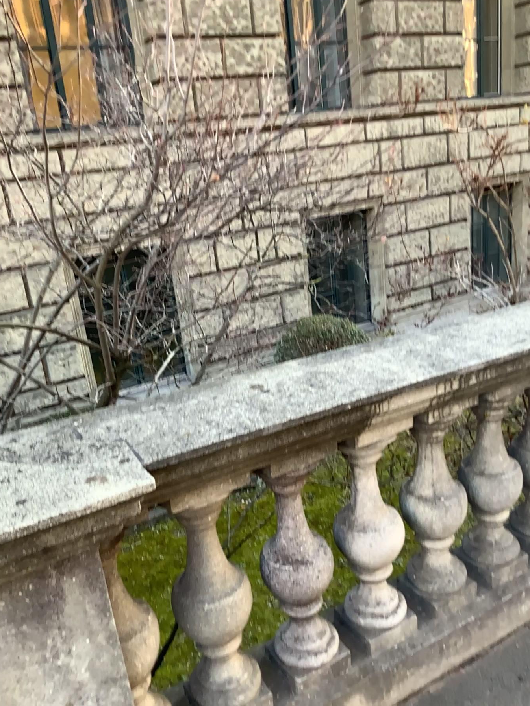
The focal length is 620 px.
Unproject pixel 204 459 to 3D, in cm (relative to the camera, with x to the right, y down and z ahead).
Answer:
(-13, 23, 132)

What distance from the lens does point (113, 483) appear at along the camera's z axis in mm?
1123

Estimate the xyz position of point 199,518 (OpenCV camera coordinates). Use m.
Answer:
(-0.15, 0.38, 1.45)

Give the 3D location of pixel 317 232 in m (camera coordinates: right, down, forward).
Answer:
(0.20, -0.45, 2.34)

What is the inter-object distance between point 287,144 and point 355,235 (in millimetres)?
457

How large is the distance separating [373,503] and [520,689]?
755 millimetres

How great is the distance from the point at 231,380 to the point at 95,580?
22.5 inches

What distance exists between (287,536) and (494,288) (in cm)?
185

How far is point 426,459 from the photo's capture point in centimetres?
192

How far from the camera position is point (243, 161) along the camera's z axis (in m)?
1.84

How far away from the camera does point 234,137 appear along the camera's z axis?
1.89m

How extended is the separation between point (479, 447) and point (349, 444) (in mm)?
618

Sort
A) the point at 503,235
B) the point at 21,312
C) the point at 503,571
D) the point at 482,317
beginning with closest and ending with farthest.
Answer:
the point at 21,312 < the point at 482,317 < the point at 503,571 < the point at 503,235

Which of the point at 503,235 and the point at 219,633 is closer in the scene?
the point at 219,633

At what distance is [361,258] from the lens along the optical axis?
2.38 meters

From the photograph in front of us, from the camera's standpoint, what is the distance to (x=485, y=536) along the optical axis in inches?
80.2

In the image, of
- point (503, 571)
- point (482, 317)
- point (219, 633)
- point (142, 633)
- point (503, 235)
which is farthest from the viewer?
point (503, 235)

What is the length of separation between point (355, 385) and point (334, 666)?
32.9 inches

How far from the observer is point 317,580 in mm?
1669

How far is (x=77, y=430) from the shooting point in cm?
132

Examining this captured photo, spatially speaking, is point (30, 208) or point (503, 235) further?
point (503, 235)

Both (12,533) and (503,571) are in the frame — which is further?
(503,571)

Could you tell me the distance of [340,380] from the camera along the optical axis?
1520 millimetres
